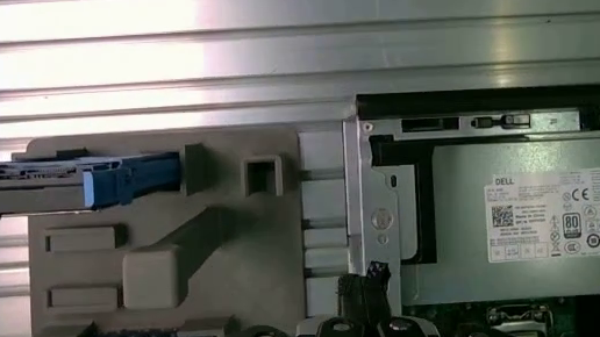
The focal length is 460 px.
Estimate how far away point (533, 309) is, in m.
0.357
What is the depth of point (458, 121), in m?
0.211
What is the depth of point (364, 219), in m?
0.206
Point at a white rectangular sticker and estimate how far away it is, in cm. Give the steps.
Position in the image: (583, 213)
Opposite edges: (561, 173), (566, 257)
Apparent span = √((566 − 561)² + (257 − 173)²) = 84 px
Real span ≈ 4.1 cm
Distance from the camera = focal length × real span / apparent span = 460 × 4.1 / 84 = 22.5 cm
